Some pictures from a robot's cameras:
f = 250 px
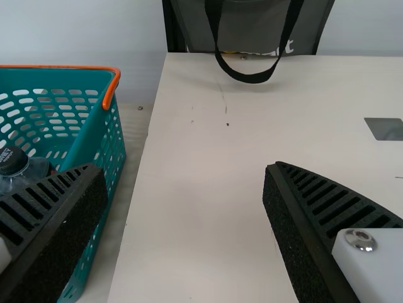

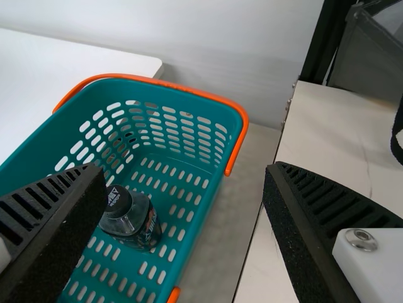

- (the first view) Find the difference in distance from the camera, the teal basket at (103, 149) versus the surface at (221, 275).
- 127 mm
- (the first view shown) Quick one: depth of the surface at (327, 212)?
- 82 mm
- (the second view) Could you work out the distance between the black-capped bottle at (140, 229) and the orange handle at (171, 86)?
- 218 mm
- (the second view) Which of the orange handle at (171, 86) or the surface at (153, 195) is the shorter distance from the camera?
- the orange handle at (171, 86)
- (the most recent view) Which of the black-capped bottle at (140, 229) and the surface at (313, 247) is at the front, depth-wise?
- the surface at (313, 247)
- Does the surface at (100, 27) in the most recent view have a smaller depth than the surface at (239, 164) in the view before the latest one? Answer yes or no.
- no
